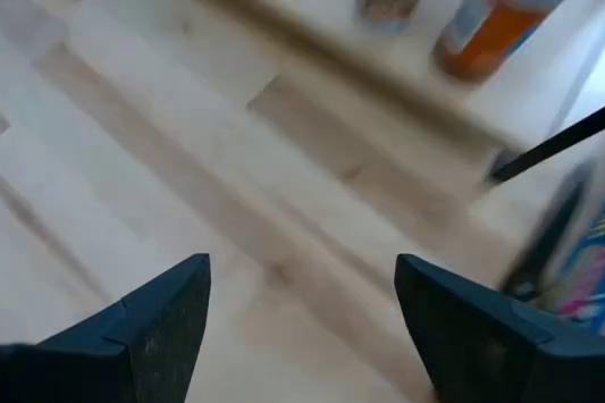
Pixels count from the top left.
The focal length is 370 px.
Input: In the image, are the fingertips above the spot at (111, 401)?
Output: Yes
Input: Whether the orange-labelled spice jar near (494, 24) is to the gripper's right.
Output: Yes
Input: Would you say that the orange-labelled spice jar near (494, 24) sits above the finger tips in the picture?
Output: Yes
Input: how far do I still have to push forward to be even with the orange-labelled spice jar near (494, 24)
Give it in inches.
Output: 5 inches
